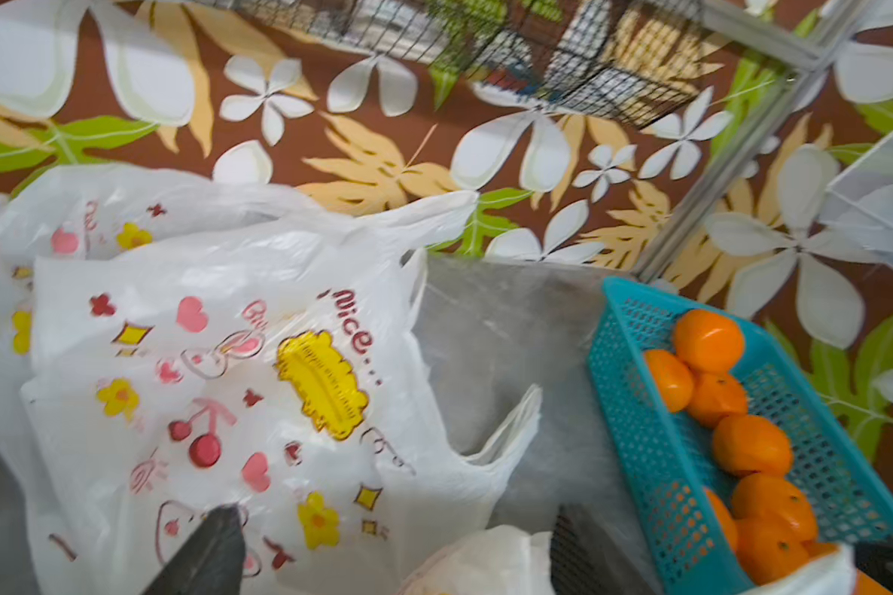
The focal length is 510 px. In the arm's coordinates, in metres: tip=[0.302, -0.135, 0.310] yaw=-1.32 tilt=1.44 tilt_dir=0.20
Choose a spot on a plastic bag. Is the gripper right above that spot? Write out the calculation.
Plastic bag: pixel (230, 379)
Where the gripper would land: below the image
Gap right in the image ≈ -0.045 m
Gap up in the image ≈ 0.246 m
Image right, in the arm's axes = (cos(yaw), sin(yaw)) = (cos(-1.32), sin(-1.32)) = (0.248, -0.969)
Image up, in the arm's axes = (-sin(yaw), cos(yaw)) = (0.969, 0.248)
Move = gap right * image right + gap up * image up = -0.045 * (0.248, -0.969) + 0.246 * (0.969, 0.248) = (0.227, 0.105) m
Target = tip + move = (0.302, -0.135) + (0.227, 0.105) = (0.529, -0.030) m
Length of the move = sqrt(0.227^2 + 0.105^2) = 0.250 m
Lined up (within 0.02 m)? 0.250 >= 0.02, so no
